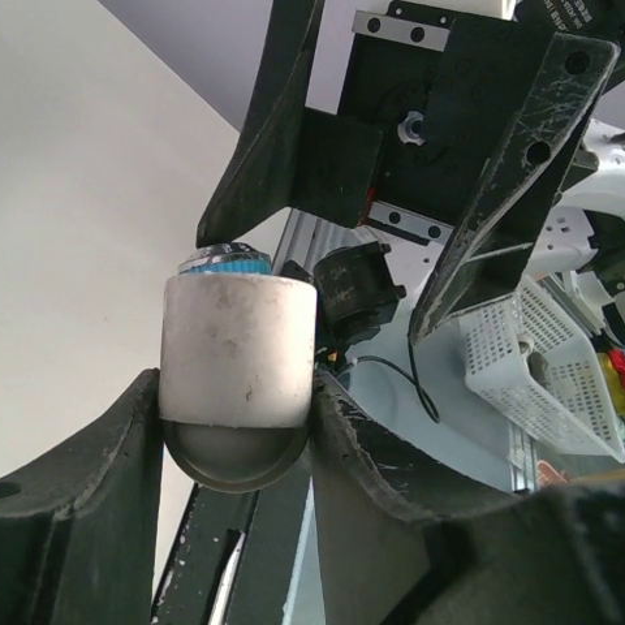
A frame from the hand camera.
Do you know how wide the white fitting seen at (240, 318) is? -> Around 33 millimeters, I'd say.
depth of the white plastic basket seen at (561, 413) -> Approximately 843 millimeters.
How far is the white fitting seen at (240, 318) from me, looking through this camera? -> I'd estimate 113 millimeters.
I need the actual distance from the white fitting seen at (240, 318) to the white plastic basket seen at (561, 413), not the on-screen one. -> Best guess: 887 millimeters.
